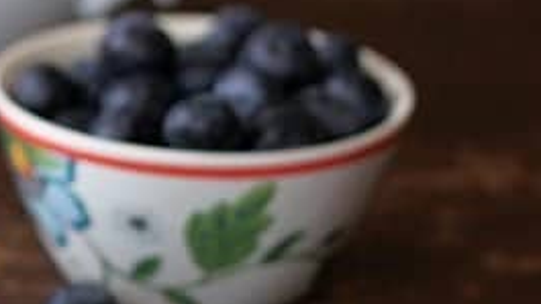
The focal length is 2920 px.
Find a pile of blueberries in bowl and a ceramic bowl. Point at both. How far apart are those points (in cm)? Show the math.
Pile of blueberries in bowl: pixel (211, 84), depth ≈ 73.8 cm
Ceramic bowl: pixel (188, 194), depth ≈ 70.7 cm
Difference in the image plane ≈ 2.9 cm
Depth difference = 73.8 - 70.7 = 3.1 cm
Distance = sqrt(difference in the image plane^2 + depth difference^2) = sqrt(2.9^2 + 3.1^2) = 4.2 cm
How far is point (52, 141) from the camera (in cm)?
71.8
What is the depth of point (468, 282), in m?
0.745
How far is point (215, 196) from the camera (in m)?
0.707
